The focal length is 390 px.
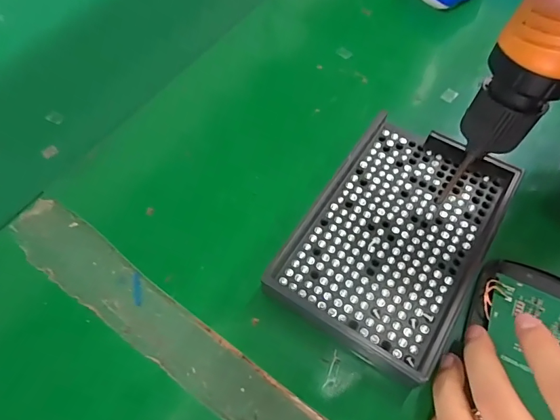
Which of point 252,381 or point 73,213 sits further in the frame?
point 73,213

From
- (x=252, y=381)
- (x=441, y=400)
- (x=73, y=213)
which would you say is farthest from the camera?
(x=73, y=213)

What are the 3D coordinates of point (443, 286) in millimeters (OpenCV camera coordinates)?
(85, 40, 206)

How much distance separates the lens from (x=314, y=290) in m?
0.21

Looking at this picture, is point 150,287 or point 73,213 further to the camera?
point 73,213

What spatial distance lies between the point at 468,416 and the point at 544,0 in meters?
0.16

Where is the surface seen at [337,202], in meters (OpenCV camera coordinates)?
(0.034, -0.004, 0.232)

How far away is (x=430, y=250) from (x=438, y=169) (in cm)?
5.5

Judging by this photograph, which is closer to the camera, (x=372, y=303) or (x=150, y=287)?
(x=372, y=303)

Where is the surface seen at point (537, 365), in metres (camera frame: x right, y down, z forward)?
(0.103, 0.062, 0.159)

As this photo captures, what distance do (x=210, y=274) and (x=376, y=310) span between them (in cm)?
9.5

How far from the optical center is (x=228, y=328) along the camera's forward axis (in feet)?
0.70

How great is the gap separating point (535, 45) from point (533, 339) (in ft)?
0.38

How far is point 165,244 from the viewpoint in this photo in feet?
0.78

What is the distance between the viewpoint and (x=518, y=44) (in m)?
0.14

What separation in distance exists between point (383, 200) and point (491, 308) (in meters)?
0.08

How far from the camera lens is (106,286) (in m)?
0.23

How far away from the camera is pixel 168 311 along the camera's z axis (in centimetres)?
21.7

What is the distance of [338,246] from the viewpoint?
0.22 meters

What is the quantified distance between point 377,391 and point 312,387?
0.104 ft

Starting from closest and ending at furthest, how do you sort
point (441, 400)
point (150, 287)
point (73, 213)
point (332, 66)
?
point (441, 400) < point (150, 287) < point (73, 213) < point (332, 66)

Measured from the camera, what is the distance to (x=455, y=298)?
20.4 cm

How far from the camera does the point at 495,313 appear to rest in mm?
207
